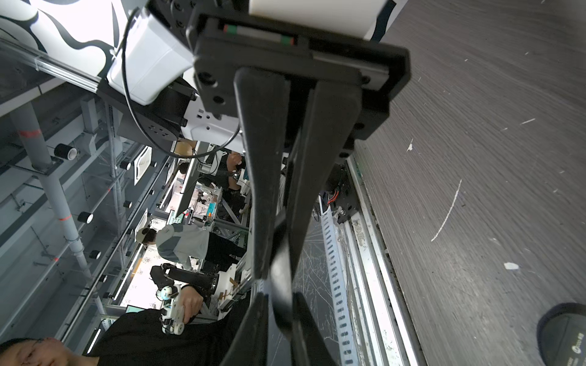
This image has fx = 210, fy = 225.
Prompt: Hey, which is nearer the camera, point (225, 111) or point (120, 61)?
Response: point (225, 111)

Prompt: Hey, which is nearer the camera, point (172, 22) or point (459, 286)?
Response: point (172, 22)

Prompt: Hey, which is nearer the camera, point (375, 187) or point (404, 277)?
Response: point (404, 277)

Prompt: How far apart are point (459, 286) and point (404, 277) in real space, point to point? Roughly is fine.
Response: 63mm

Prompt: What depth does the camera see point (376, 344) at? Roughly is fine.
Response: 282mm

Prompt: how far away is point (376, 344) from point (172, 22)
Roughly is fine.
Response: 415mm

